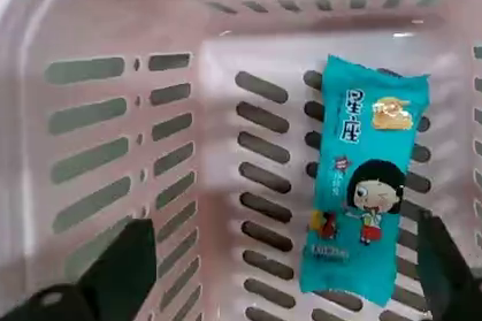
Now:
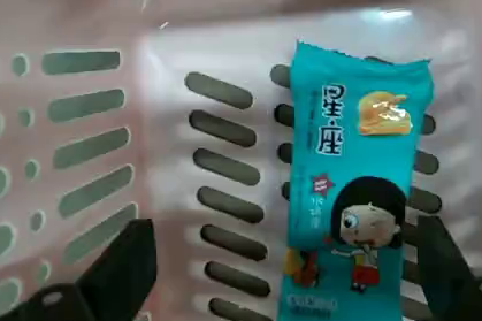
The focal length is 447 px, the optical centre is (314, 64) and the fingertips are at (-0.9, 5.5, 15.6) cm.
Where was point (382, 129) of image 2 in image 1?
[390, 125]
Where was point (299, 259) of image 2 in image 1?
[322, 218]
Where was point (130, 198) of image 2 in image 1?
[191, 167]
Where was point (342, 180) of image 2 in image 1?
[357, 161]
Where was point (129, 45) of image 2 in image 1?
[196, 49]
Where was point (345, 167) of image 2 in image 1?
[360, 152]
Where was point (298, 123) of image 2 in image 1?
[327, 117]
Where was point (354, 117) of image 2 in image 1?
[370, 115]
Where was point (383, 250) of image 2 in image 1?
[385, 214]
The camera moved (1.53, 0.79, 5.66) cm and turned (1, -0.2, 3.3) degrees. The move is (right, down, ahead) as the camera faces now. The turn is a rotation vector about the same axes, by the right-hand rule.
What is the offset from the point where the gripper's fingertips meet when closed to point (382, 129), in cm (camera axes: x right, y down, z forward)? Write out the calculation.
Match in image 1: (390, 125)
Lens distortion: small
With the camera's turn undone = (390, 125) rotated by (-1, 0.2, -3.3) degrees = (395, 128)
Shift in x = 395 - 382 = 13 px
Pixels from centre = 395 - 314 = 81 px
Depth = (focal length * move right - pixels from centre * move ahead) / shift = (447 * 1.53 - 81 * 5.66) / 13 = (683.91 - 458.46) / 13 = 225.45 / 13 = 17.3 cm
Right of the camera = (x - centre x) * depth / focal length = (382 - 314) * 17.3 / 447 = 2.6 cm
Down from the camera = (y - centre y) * depth / focal length = (129 - 64) * 17.3 / 447 = 2.5 cm
Offset = (right, down, depth) - fingertips = (2.6, 2.5, 17.3) - (-0.9, 5.5, 15.6) = (3.5, -3.0, 1.7) cm
Is that point where the fingertips would close? no
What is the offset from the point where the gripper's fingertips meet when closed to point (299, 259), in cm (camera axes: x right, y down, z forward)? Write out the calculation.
Match in image 1: (322, 218)
Lens distortion: small
With the camera's turn undone = (322, 218) rotated by (-1, 0.2, -3.3) degrees = (333, 226)
Shift in x = 333 - 299 = 34 px
Pixels from centre = 333 - 314 = 19 px
Depth = (focal length * move right - pixels from centre * move ahead) / shift = (447 * 1.53 - 19 * 5.66) / 34 = (683.91 - 107.54) / 34 = 576.37 / 34 = 17.0 cm
Right of the camera = (x - centre x) * depth / focal length = (299 - 314) * 17.0 / 447 = -0.6 cm
Down from the camera = (y - centre y) * depth / focal length = (259 - 64) * 17.0 / 447 = 7.4 cm
Offset = (right, down, depth) - fingertips = (-0.6, 7.4, 17.0) - (-0.9, 5.5, 15.6) = (0.3, 1.9, 1.4) cm
Is that point where the fingertips would close? no
